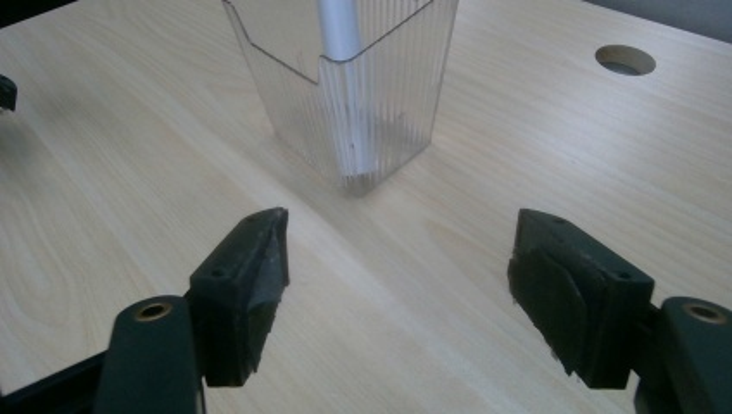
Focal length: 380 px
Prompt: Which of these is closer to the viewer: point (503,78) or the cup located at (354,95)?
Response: cup located at (354,95)

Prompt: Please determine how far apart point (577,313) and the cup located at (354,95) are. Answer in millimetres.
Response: 141

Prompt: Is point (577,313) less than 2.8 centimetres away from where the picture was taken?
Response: No

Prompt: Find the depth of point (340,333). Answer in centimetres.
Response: 20.4

